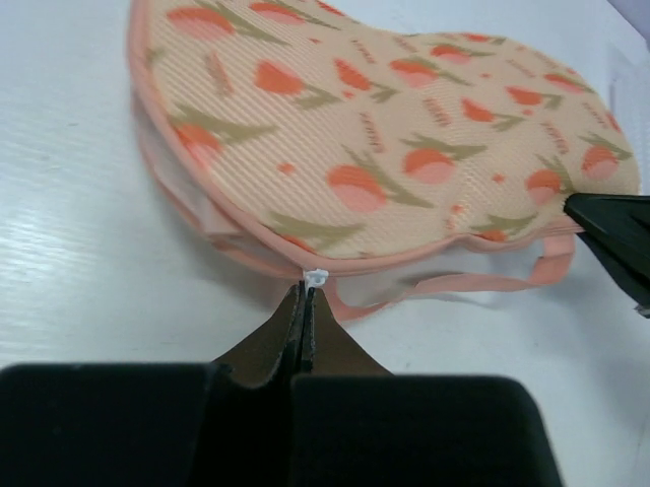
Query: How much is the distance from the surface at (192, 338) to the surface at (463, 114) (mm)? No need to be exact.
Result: 193
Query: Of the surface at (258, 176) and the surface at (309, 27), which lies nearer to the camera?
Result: surface at (258, 176)
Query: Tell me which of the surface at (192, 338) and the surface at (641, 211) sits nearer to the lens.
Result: surface at (192, 338)
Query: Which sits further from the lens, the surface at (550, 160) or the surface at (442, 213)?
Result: surface at (550, 160)
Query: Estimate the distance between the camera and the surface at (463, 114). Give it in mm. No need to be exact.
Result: 231
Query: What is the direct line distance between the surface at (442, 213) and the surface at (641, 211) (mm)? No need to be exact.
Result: 141
